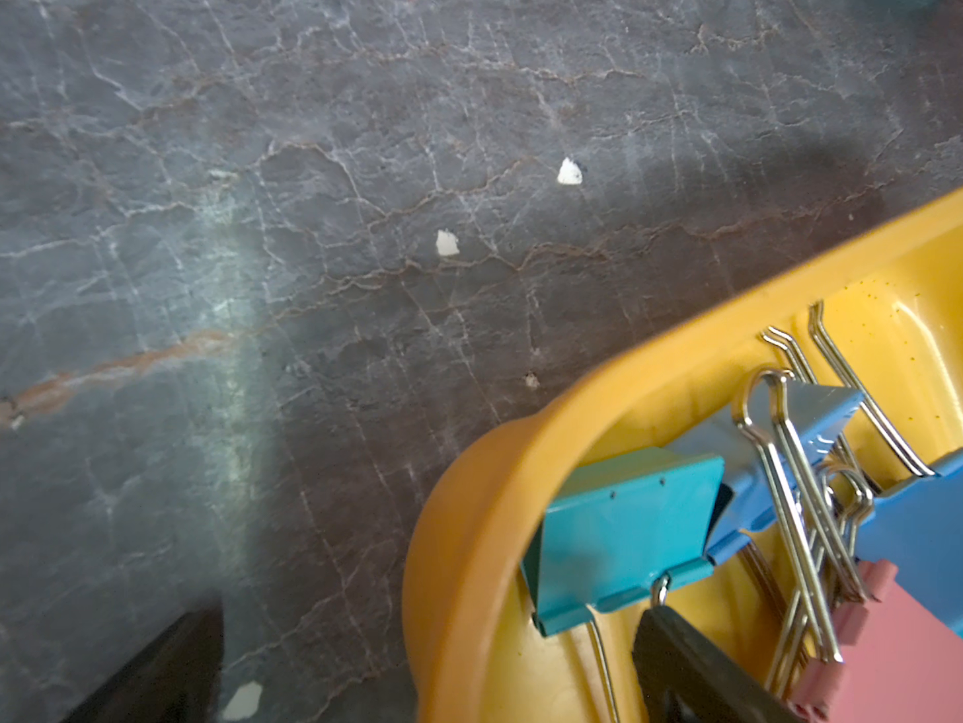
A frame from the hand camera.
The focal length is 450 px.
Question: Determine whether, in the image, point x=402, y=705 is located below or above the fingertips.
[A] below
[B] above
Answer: A

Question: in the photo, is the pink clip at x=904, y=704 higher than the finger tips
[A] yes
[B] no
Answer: B

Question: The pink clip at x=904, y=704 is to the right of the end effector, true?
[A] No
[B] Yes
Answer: B

